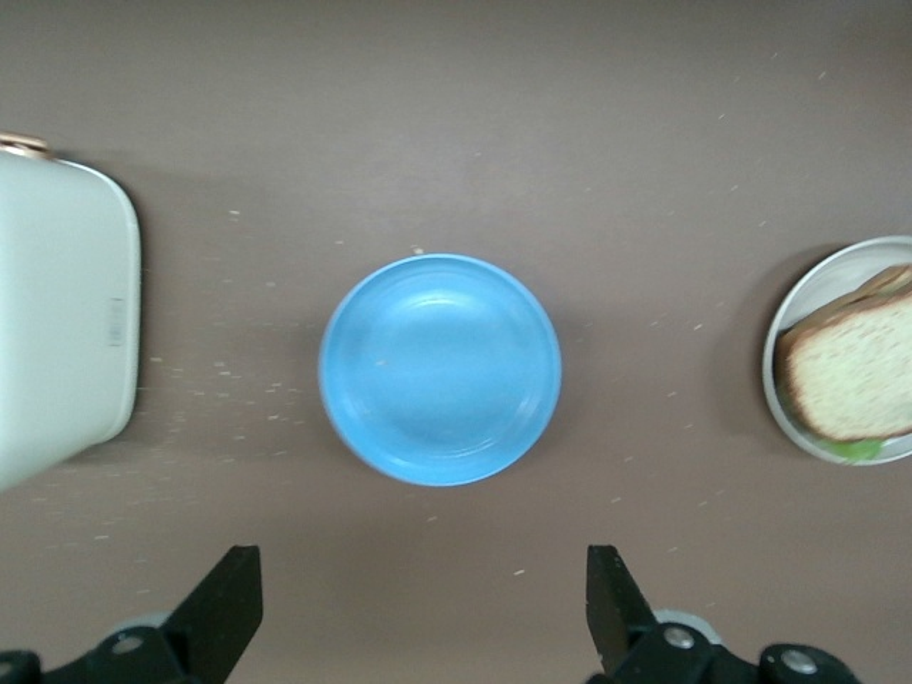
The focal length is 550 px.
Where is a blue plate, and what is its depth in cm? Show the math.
Position in the image: (442, 352)
Edges: (319, 369), (560, 369)
Size in the image = 560 - 319 = 241 px
Actual size ≈ 19.9 cm
Depth = focal length · actual size / size in the image = 550 · 19.9 / 241 = 45.4 cm
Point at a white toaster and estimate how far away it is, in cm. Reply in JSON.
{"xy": [67, 220], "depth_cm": 36.3}
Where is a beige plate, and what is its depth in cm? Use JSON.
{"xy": [859, 262], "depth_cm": 46.7}
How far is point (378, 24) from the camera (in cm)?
43.1
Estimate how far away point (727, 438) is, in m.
0.502
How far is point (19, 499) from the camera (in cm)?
49.3
